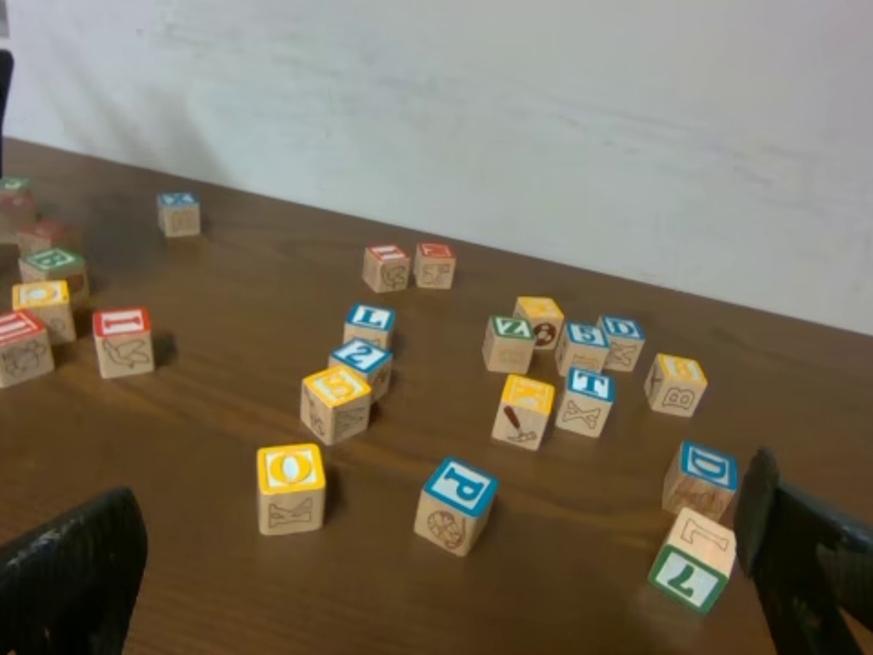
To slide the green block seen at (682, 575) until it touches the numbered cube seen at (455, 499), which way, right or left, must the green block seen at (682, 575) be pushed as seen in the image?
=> Left.
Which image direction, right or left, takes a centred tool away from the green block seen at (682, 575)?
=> Left.
